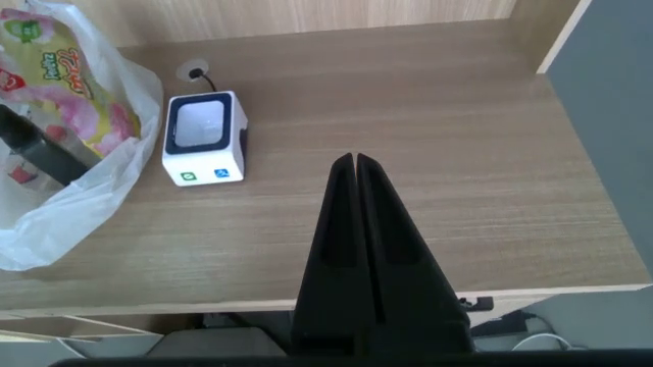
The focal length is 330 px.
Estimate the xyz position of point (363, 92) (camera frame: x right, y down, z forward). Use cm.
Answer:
(6.1, -14.1, 52.4)

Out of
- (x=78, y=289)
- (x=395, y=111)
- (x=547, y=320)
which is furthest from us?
(x=547, y=320)

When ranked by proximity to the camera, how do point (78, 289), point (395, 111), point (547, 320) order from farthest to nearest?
point (547, 320) → point (395, 111) → point (78, 289)

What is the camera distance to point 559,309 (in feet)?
3.330

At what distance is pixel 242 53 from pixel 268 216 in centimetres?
32.5

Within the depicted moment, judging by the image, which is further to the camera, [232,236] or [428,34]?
[428,34]

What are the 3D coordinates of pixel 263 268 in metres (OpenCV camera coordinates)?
(-0.071, 0.101, 0.388)

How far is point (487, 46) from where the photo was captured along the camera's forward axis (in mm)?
558

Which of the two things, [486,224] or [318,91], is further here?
[318,91]

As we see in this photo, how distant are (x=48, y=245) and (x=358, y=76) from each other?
1.565ft

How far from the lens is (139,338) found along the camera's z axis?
3.231 feet

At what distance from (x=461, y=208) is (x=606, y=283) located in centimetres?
17.4

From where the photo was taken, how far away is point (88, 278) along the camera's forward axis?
0.388 meters

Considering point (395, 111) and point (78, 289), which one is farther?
point (395, 111)

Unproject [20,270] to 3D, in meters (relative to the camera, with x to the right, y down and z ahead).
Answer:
(-0.362, 0.107, 0.394)

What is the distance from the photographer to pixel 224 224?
0.418m

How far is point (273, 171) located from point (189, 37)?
345mm

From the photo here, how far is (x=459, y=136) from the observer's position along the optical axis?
0.472 meters

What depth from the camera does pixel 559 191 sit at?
429mm

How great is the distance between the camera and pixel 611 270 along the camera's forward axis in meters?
0.380

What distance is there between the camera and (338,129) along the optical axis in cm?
48.7

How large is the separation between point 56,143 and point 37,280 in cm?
17.3

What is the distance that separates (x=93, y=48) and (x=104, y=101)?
3.83 inches
